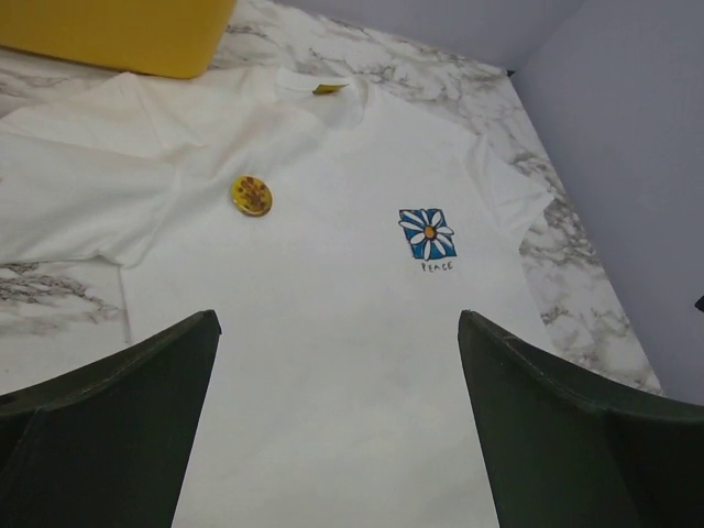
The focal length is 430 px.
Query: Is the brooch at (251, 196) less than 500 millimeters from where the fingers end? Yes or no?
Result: yes
